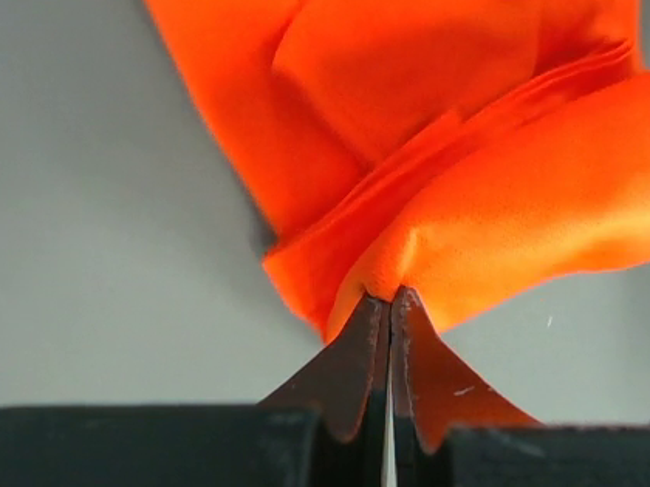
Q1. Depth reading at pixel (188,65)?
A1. 21.4 cm

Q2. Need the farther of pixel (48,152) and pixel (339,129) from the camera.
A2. Pixel (339,129)

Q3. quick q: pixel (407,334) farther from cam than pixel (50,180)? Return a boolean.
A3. False

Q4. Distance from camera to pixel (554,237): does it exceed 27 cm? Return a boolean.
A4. False

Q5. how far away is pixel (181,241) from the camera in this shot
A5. 24.3 cm

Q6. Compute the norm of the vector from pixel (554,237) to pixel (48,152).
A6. 16.5 cm

